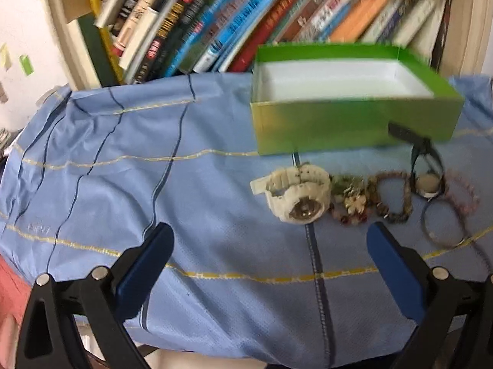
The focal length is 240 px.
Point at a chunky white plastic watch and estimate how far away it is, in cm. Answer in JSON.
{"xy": [298, 194], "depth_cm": 19.7}
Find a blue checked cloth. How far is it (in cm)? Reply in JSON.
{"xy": [104, 164], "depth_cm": 30.8}
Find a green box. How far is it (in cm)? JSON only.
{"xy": [325, 107], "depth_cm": 23.6}
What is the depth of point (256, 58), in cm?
33.7
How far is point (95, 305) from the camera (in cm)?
4.6
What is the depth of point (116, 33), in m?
0.35
